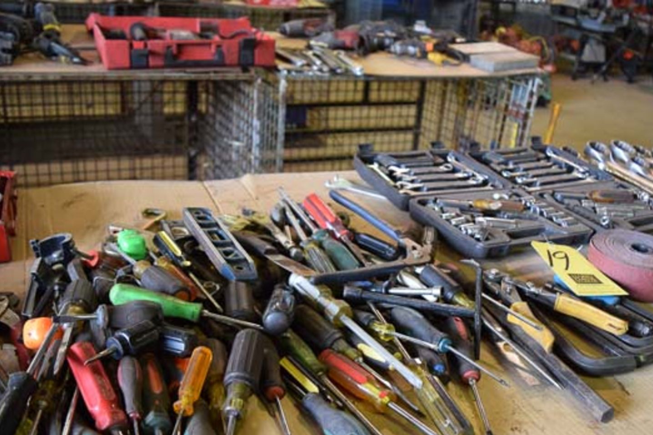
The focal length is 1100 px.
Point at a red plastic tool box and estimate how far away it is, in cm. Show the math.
Pixel: (179, 43)
Endpoints: (95, 38), (273, 46)
Apparent size = √((273 − 95)² + (46 − 38)²) = 178 px
Actual size ≈ 42.2 cm
Depth = focal length × actual size ÷ apparent size = 1100 × 42.2 ÷ 178 = 260.8 cm
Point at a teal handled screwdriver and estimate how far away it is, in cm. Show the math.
Pixel: (173, 306)
Endpoints: (110, 289), (262, 329)
Apparent size = √((262 − 110)² + (329 − 289)²) = 157 px
Actual size ≈ 19.2 cm
Depth = focal length × actual size ÷ apparent size = 1100 × 19.2 ÷ 157 = 134.5 cm
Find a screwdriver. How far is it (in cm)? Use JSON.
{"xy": [239, 396], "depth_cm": 122.8}
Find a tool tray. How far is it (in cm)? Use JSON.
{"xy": [580, 192], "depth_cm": 183.5}
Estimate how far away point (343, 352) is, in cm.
134.1
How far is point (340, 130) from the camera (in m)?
3.522
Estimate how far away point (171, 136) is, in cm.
357.8
